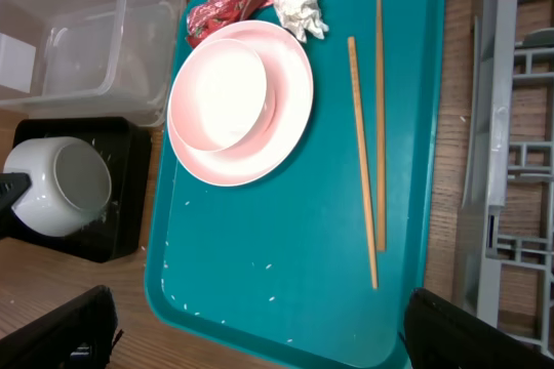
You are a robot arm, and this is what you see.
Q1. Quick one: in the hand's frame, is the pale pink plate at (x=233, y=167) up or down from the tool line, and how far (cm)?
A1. down 6.6 cm

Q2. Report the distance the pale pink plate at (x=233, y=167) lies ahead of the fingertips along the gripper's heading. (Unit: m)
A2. 0.270 m

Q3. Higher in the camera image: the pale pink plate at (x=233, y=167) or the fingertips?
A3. the pale pink plate at (x=233, y=167)

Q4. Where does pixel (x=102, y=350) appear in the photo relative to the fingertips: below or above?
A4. below

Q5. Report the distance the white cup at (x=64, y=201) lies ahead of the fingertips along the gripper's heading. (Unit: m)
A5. 0.230 m

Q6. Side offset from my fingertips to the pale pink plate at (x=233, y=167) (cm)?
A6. left 3.0 cm

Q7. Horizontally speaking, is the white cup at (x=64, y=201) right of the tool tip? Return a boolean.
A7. false

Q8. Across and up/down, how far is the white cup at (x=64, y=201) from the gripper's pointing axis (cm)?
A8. left 20.3 cm, down 8.8 cm

